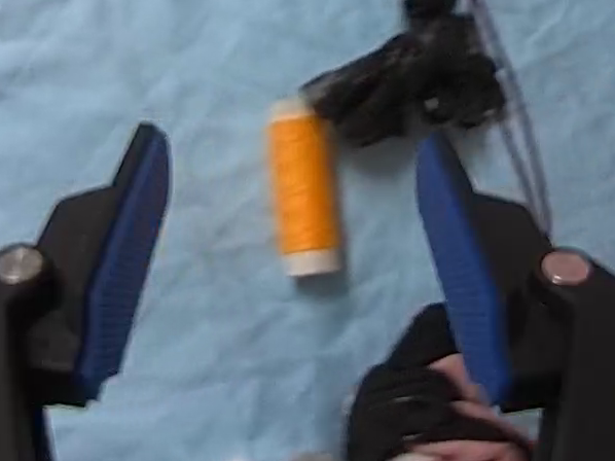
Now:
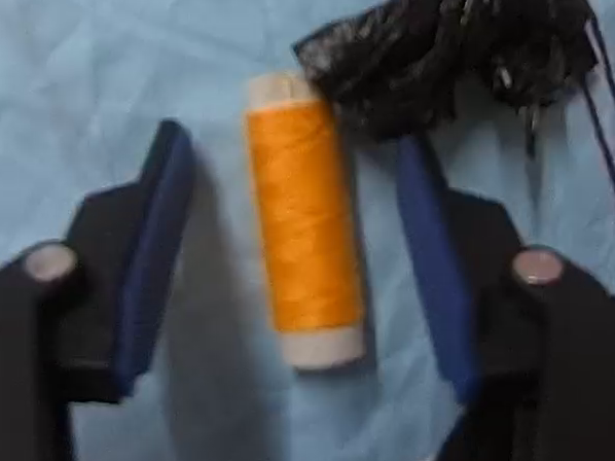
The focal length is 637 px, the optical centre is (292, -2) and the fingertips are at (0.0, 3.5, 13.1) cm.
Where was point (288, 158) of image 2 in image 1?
[293, 148]
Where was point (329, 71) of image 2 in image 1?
[321, 100]
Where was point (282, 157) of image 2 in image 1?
[289, 148]
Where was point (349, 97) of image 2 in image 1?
[334, 116]
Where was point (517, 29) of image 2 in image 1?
[441, 77]
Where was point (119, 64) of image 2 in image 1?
[193, 96]
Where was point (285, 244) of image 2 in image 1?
[289, 200]
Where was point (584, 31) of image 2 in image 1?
[496, 80]
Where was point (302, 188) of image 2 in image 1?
[300, 166]
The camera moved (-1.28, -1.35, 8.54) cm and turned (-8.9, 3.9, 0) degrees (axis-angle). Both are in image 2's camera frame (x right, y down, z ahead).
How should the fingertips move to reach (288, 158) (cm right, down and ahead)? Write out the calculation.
Same point in image 1: (293, 148)
Lens distortion: small
With the camera's turn undone = (293, 148) rotated by (8.9, -3.9, 0) degrees = (250, 47)
Parallax in y = 47 - 158 = -111 px
Pixels from centre = 47 - (-2) = 49 px
Depth = (focal length · move down - pixels from centre · move ahead) / parallax = (637 · (-1.35) - 49 · 8.54) / (-111) = (-859.95 - 418.46) / (-111) = -1278.41 / (-111) = 11.5 cm
Right of the camera = (x - centre x) · depth / focal length = (288 - 292) · 11.5 / 637 = -0.1 cm
Down from the camera = (y - centre y) · depth / focal length = (158 - (-2)) · 11.5 / 637 = 2.9 cm
Offset = (right, down, depth) - fingertips = (-0.1, 2.9, 11.5) - (0.0, 3.5, 13.1) = (-0.1, -0.6, -1.6) cm
Between the fingers? yes
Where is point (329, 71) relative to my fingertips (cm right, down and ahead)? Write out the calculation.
Same point in image 1: (321, 100)
Lens distortion: small
With the camera's turn undone = (321, 100) rotated by (8.9, -3.9, 0) degrees = (277, 0)
Parallax in y = 0 - 71 = -71 px
Pixels from centre = 0 - (-2) = 2 px
Depth = (focal length · move down - pixels from centre · move ahead) / parallax = (637 · (-1.35) - 2 · 8.54) / (-71) = (-859.95 - 17.08) / (-71) = -877.03 / (-71) = 12.4 cm
Right of the camera = (x - centre x) · depth / focal length = (329 - 292) · 12.4 / 637 = 0.7 cm
Down from the camera = (y - centre y) · depth / focal length = (71 - (-2)) · 12.4 / 637 = 1.4 cm
Offset = (right, down, depth) - fingertips = (0.7, 1.4, 12.4) - (0.0, 3.5, 13.1) = (0.7, -2.1, -0.7) cm
Between the fingers? no
